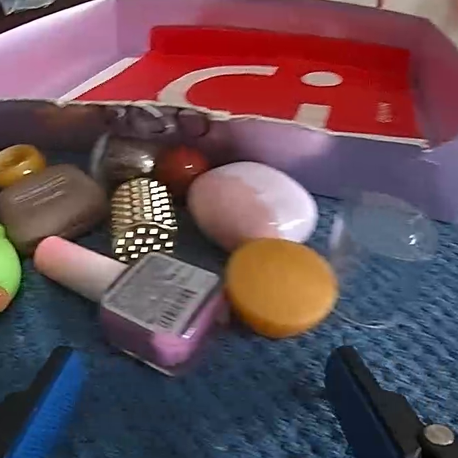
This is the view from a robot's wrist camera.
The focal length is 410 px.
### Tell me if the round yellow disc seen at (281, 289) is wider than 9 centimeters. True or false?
false

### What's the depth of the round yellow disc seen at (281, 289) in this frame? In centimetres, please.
13.2 centimeters

